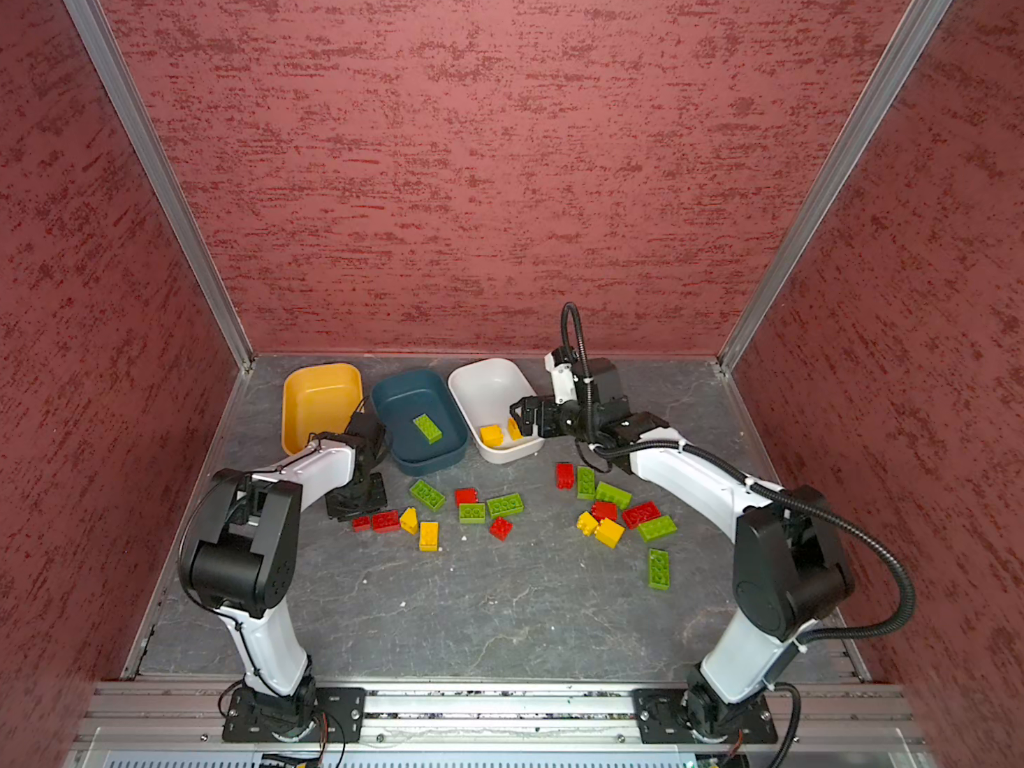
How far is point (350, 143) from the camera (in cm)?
87.1
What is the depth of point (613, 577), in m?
0.897
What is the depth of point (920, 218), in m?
0.755
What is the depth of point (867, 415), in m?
0.849
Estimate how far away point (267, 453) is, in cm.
106.2
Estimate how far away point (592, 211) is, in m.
0.973
